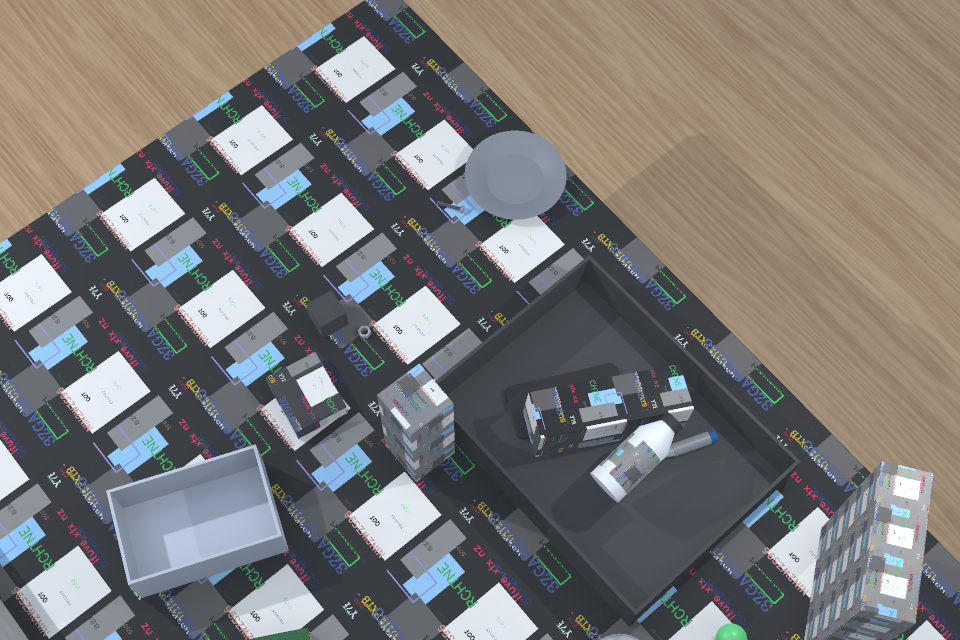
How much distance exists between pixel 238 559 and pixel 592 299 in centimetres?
60.9

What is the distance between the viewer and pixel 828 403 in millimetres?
2573

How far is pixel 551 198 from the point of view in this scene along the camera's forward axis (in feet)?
6.59

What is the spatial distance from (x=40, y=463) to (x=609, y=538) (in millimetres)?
772

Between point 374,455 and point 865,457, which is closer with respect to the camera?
point 374,455

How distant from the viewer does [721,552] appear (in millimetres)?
1814

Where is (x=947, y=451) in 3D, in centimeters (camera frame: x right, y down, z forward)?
(86.3, 24.3, 253.7)

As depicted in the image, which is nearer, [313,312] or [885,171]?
[313,312]

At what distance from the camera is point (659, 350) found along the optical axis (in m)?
1.91

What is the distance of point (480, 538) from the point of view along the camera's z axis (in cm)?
181.9

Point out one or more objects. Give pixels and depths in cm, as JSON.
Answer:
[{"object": "box", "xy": [604, 409], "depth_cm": 180.2}, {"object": "marker", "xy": [693, 443], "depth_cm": 185.3}]

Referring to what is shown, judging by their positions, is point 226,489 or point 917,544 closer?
point 917,544

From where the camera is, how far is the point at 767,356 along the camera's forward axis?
2610mm

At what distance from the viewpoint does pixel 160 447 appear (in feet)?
6.12

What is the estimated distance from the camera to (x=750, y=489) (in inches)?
72.68

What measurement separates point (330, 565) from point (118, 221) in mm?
606

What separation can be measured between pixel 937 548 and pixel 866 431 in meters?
0.75

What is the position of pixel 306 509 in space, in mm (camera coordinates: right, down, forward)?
(-231, 253, 1833)
